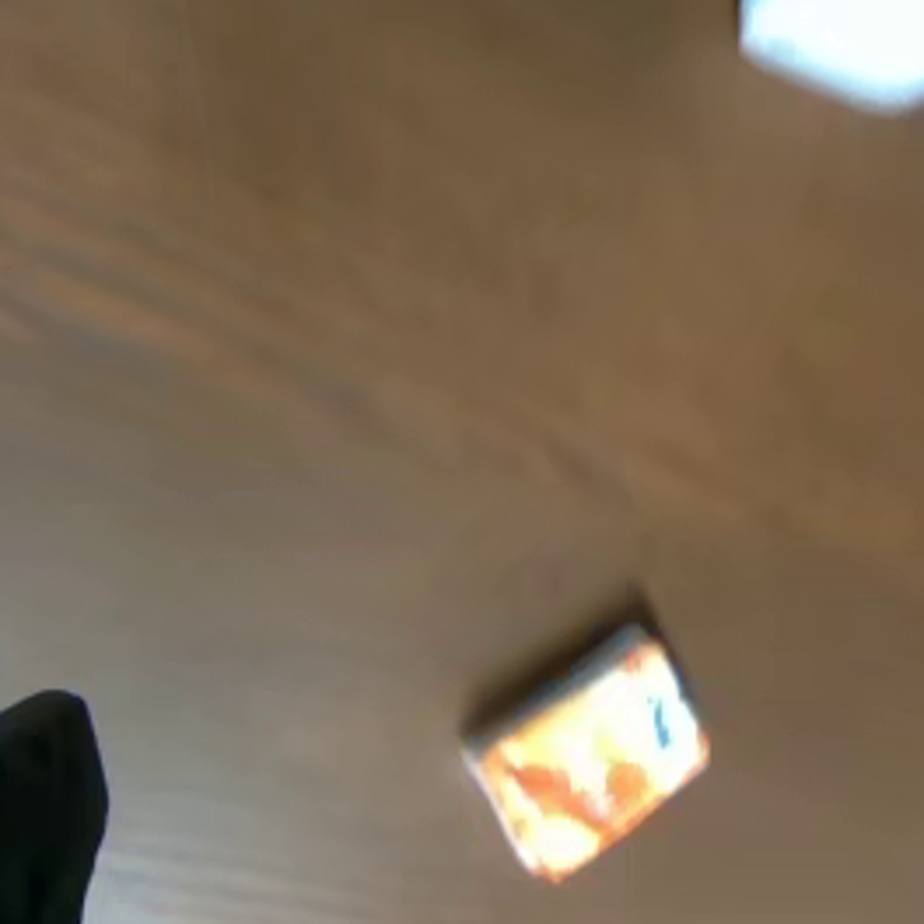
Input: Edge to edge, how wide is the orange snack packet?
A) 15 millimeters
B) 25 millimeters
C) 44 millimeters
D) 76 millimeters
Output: D) 76 millimeters
